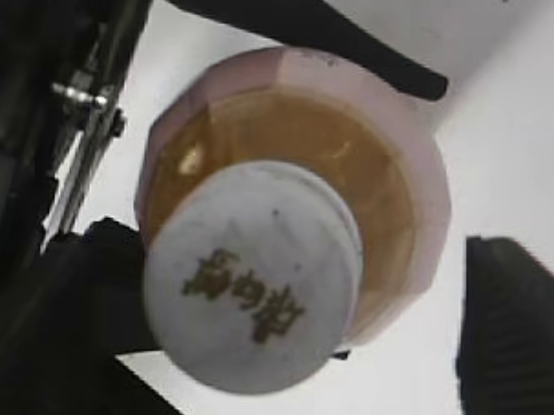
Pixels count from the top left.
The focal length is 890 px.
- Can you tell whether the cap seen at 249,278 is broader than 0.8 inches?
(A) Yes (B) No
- A
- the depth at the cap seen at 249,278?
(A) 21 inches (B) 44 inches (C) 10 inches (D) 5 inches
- D
